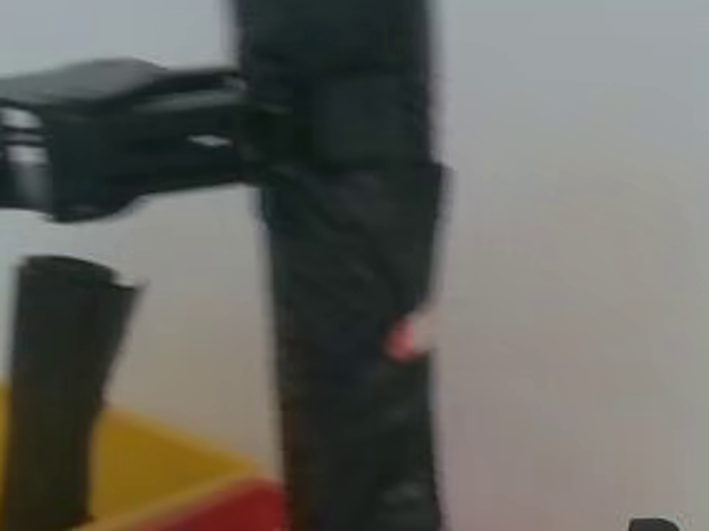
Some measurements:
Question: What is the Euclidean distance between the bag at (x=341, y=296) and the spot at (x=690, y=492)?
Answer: Roughly 27.0 cm in a straight line.

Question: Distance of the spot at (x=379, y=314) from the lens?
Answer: Looks like 23.7 cm.

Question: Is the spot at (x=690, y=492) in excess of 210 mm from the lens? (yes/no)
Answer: Yes.

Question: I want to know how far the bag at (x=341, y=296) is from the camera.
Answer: The camera is 23.6 cm from the bag at (x=341, y=296).

